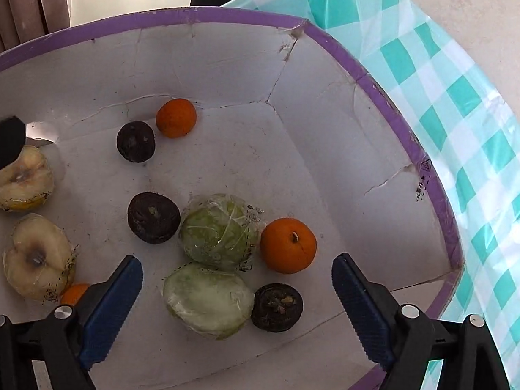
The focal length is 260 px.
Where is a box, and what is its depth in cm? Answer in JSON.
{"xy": [398, 128], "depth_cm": 16.9}
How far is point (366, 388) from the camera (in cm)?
8.3
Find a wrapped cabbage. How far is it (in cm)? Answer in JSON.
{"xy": [219, 233], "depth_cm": 17.7}
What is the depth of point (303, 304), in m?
0.21
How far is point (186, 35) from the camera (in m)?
0.19
